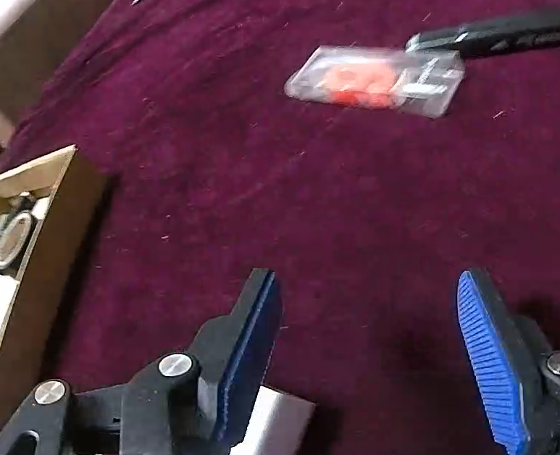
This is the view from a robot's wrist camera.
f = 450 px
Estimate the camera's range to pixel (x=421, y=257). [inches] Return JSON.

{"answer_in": 6.2}

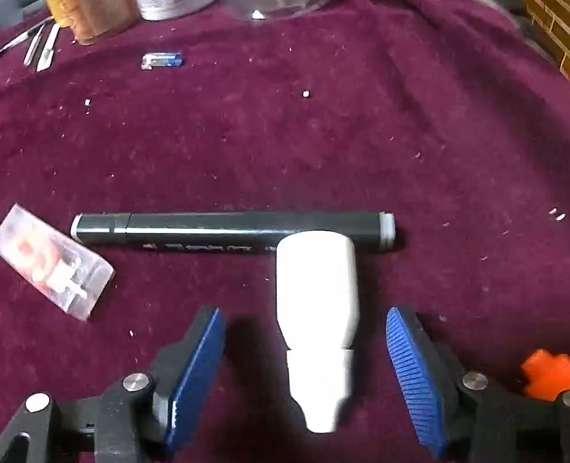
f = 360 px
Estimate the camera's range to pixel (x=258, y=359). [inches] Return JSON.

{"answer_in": 4.9}

